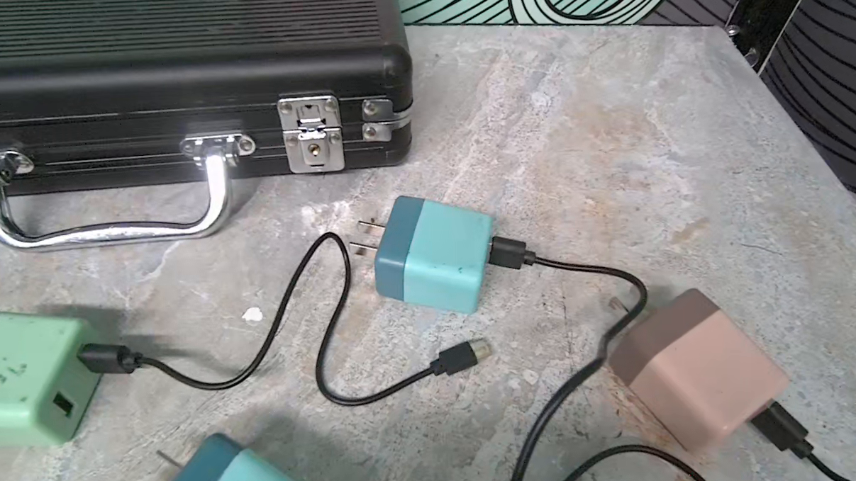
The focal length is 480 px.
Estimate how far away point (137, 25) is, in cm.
23.9
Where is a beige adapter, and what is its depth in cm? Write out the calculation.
Location: (686, 360)
Opposite edges: (652, 412), (740, 329)
Apparent size = √((740 - 652)² + (412 - 329)²) = 121 px
True size ≈ 4.5 cm
Distance = focal length × true size / apparent size = 480 × 4.5 / 121 = 17.9 cm
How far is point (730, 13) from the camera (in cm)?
41.8
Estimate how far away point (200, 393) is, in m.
0.192
